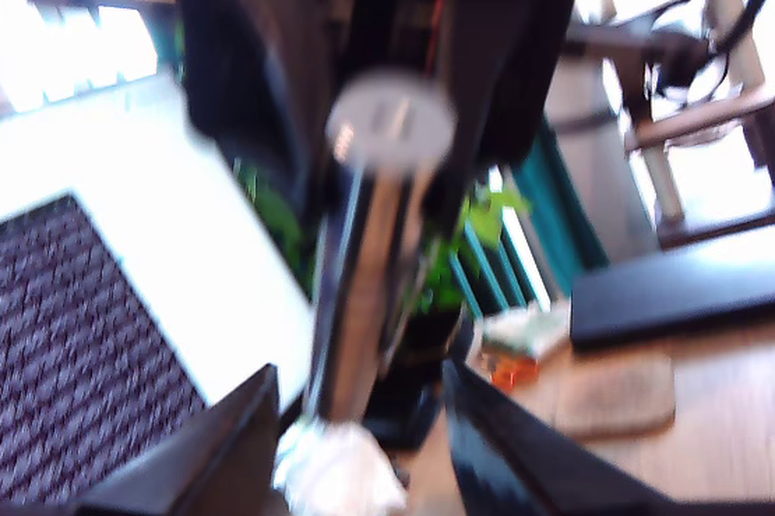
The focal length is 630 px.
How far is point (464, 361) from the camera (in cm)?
75.6
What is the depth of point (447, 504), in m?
0.55
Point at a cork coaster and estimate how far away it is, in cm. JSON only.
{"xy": [612, 395], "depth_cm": 57.1}
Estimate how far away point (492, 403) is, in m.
0.11
